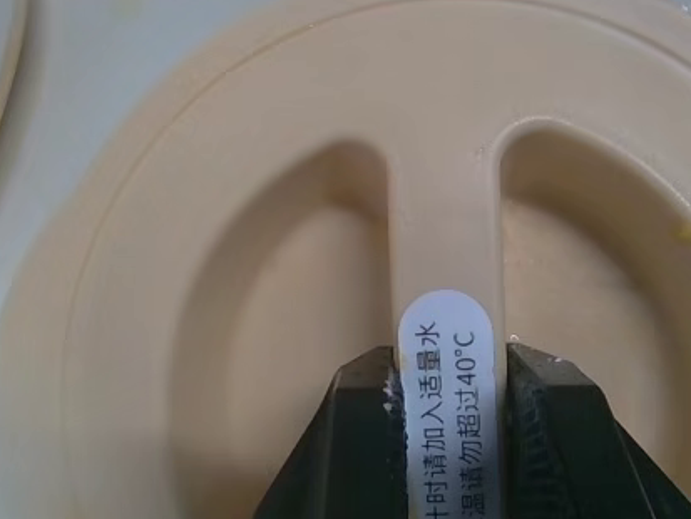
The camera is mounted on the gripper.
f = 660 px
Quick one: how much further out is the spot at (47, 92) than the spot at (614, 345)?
3.0cm
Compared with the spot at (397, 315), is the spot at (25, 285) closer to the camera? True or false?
False
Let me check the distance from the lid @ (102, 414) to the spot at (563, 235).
8.2cm
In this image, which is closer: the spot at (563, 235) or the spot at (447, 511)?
The spot at (447, 511)
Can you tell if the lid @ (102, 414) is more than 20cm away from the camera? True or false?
False
